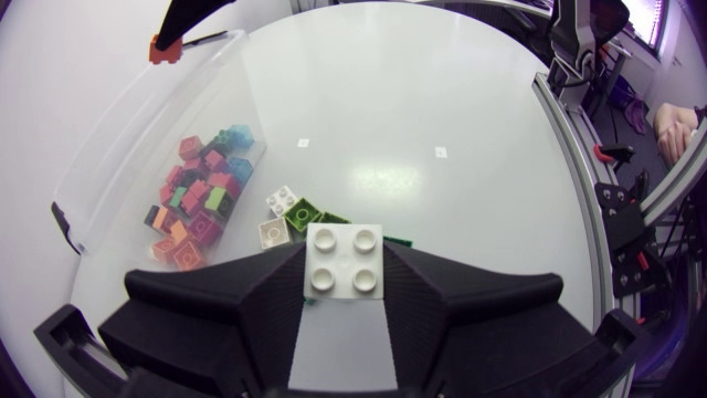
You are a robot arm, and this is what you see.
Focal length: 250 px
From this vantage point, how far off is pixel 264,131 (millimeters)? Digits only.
391
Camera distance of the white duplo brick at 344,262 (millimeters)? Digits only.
93
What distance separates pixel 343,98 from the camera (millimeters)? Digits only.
412
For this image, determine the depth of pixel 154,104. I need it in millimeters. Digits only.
283
